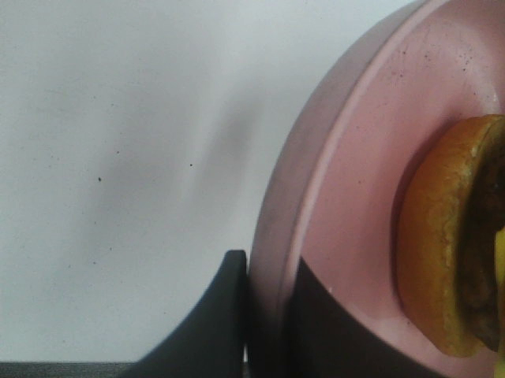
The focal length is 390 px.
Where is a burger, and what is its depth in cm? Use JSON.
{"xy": [454, 236], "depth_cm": 14.2}
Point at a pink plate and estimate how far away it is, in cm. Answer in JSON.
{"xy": [347, 173], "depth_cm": 13.8}
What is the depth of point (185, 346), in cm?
7.0
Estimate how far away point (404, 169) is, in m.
0.158
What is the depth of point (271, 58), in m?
0.283
